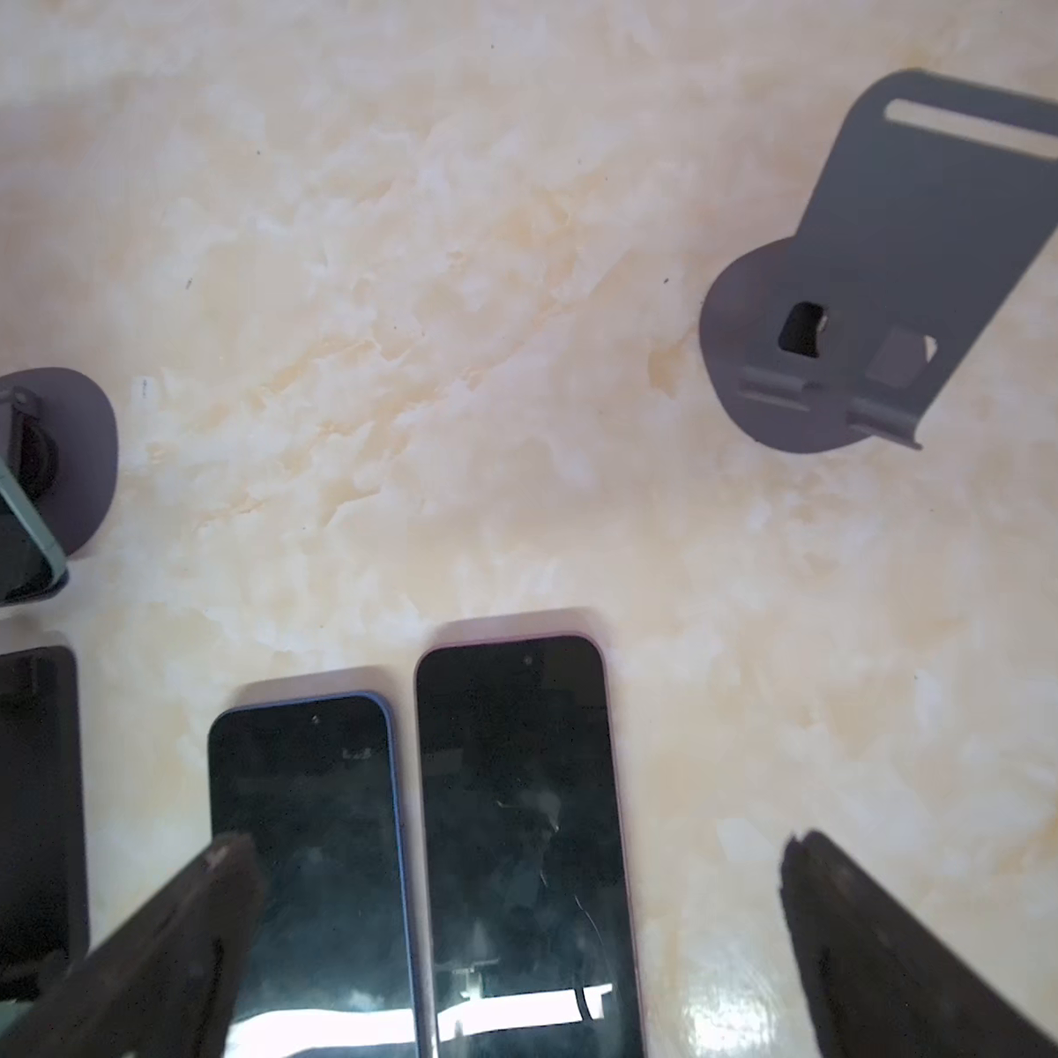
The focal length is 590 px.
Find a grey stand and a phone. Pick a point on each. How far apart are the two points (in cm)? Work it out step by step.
Grey stand: at (845, 317), depth ~ 17.7 cm
Phone: at (533, 964), depth ~ 20.4 cm
Gap in the image plane ~ 22.0 cm
Depth gap = 20.4 - 17.7 = 2.7 cm
Straight-line distance = sqrt(gap in the image plane**2 + depth gap**2) = sqrt(22.0**2 + 2.7**2) = 22.2 cm
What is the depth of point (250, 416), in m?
0.252
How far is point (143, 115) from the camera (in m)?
0.279
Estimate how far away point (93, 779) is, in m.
0.235
